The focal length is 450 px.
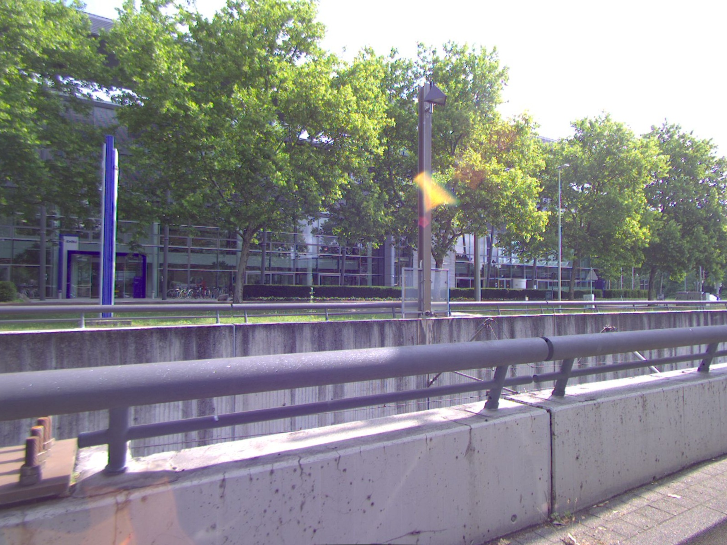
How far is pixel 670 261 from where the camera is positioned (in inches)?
1655

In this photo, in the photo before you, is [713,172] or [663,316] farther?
[713,172]

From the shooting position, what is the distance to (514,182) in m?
25.6

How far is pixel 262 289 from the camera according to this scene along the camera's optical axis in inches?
1309

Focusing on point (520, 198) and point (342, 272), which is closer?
point (520, 198)

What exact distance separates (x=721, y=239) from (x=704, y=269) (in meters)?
3.00

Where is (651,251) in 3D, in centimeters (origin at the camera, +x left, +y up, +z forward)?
(-2564, 180, 3937)

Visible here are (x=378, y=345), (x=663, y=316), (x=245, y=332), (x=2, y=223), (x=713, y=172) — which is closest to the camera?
(x=245, y=332)

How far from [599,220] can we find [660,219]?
6596mm

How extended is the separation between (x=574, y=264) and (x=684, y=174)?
40.1 ft

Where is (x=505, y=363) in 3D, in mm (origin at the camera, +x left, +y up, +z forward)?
(-4256, -2624, 13326)

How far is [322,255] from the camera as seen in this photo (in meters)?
55.8

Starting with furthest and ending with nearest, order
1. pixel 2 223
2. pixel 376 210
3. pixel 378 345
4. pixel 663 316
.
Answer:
pixel 2 223 > pixel 376 210 > pixel 663 316 > pixel 378 345

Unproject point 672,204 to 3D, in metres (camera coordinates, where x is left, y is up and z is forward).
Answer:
(-27.33, 5.81, 39.14)

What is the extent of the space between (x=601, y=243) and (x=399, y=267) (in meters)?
23.6

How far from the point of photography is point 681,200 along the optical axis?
39.0m

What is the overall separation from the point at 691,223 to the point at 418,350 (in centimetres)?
3931

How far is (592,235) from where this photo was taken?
37.1 metres

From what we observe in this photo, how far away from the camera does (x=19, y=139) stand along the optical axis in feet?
54.4

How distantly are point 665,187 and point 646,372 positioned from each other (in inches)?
1172

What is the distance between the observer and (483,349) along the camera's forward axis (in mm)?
12928

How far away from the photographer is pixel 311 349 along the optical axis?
1025cm

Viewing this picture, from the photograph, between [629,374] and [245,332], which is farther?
[629,374]
